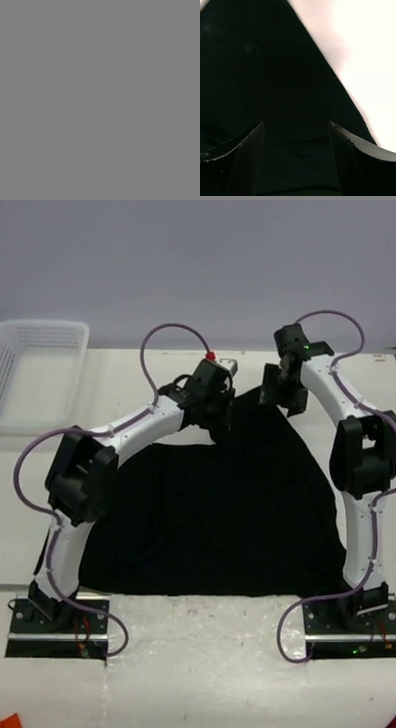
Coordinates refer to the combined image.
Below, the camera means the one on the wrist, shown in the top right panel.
> How far should the hand move laterally to line up with the cloth @ x=266, y=73?
left by 3.5 cm
> What distance is the cloth @ x=266, y=73 from the camera at?
~18.9 cm
